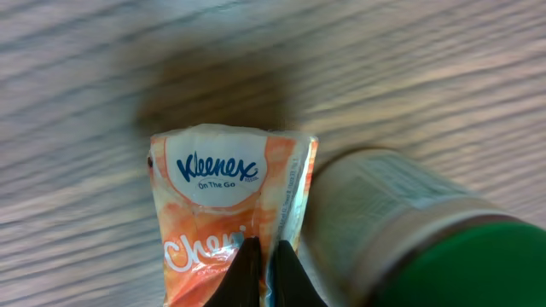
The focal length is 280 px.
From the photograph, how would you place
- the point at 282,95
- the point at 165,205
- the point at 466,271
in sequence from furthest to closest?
1. the point at 282,95
2. the point at 165,205
3. the point at 466,271

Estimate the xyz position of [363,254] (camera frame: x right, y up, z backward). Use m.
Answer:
(0.028, -0.031, -0.085)

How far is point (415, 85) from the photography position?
122 millimetres

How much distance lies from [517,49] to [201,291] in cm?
17.1

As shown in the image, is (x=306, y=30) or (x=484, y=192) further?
(x=484, y=192)

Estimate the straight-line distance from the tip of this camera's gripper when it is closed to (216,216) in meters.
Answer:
0.02

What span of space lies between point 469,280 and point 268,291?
0.05 metres

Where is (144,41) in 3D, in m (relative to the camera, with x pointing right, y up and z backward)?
(-0.044, 0.039, -0.096)

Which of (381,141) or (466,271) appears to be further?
(381,141)

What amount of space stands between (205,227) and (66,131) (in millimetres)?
63

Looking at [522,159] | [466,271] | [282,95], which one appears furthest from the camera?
[522,159]

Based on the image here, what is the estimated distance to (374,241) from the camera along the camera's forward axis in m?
0.09

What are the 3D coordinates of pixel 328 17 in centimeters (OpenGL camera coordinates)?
(2.2, 5.2, -10.6)

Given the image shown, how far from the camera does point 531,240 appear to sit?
0.235ft

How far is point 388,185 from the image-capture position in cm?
10.2

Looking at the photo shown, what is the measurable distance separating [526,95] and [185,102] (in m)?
0.16

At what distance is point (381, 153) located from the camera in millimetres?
126

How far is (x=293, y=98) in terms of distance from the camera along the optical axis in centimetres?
11.3

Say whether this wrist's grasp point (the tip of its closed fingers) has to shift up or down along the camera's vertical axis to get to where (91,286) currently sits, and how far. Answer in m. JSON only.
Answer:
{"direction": "down", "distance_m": 0.026}

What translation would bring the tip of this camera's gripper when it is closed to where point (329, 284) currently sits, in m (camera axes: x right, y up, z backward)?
(0.021, -0.011, -0.001)

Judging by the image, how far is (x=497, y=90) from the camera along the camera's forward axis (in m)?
0.13

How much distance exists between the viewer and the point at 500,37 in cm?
12.3

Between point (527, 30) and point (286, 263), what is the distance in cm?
14.9

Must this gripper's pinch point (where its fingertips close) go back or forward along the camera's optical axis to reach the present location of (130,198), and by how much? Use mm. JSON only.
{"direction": "forward", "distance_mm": 19}

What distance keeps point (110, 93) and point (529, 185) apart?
0.714 ft

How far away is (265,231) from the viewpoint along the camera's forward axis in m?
0.09
